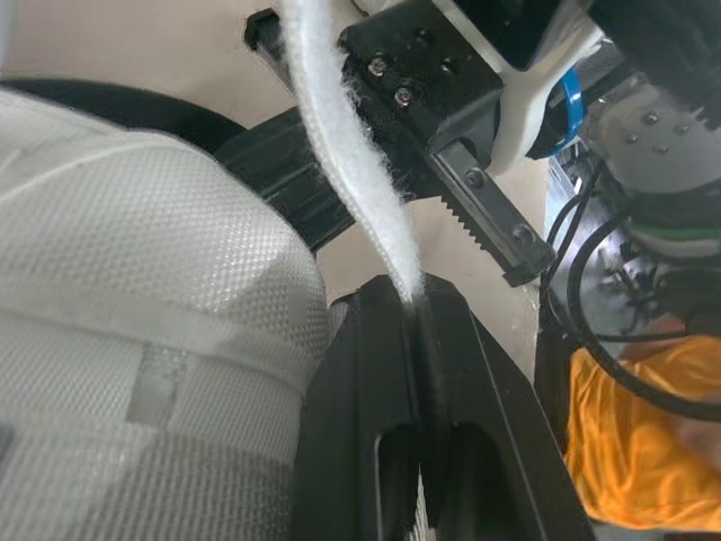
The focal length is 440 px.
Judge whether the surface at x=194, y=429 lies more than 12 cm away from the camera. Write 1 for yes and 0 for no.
0
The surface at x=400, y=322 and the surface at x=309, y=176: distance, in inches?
about 2.2 in
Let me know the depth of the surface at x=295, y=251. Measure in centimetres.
about 8.7 cm
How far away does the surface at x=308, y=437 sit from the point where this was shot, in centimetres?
about 6.1 cm
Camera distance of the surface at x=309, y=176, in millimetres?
about 113 mm
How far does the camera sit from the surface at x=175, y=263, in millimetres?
about 71 mm
